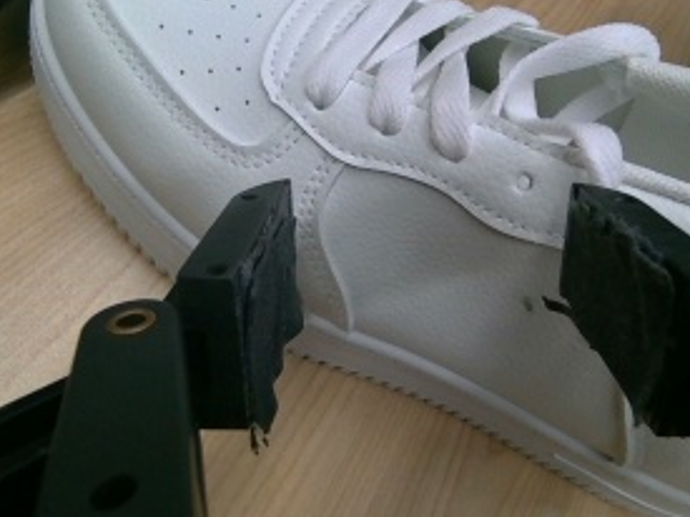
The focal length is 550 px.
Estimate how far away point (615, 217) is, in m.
0.08
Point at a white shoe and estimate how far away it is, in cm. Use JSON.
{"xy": [242, 71], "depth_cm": 13.0}
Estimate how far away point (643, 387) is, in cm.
7.7
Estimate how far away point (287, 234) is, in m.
0.10
